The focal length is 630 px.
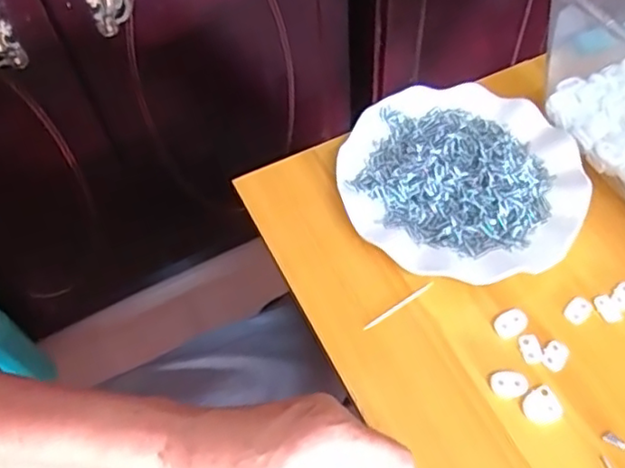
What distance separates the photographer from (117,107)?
28.56 inches

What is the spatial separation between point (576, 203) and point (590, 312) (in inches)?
3.24

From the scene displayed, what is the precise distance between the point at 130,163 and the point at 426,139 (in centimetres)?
43.4

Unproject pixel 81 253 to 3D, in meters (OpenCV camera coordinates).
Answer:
(-0.319, 0.027, 0.872)

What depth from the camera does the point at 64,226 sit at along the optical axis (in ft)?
2.700

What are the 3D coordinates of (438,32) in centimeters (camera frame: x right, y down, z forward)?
(17.7, -28.4, 87.3)

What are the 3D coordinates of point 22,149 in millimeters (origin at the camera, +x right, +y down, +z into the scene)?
(-324, -94, 701)

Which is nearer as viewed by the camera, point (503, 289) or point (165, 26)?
point (503, 289)

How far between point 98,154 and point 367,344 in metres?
0.483

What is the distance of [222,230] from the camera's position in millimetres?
959

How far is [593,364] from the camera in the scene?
0.411 m

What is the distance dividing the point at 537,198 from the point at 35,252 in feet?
2.124

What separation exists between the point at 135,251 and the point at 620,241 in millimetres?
672

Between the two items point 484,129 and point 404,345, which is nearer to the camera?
point 404,345

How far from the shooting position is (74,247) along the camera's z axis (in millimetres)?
855

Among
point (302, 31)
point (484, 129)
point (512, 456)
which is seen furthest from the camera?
point (302, 31)

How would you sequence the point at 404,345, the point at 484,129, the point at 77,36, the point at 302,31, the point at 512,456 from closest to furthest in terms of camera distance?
the point at 512,456 → the point at 404,345 → the point at 484,129 → the point at 77,36 → the point at 302,31

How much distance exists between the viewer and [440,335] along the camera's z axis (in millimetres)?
427

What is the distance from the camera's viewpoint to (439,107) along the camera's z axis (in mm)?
524

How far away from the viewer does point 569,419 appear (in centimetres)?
39.1

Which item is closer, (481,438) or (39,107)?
(481,438)

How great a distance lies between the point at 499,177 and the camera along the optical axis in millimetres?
475

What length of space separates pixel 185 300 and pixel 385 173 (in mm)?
621
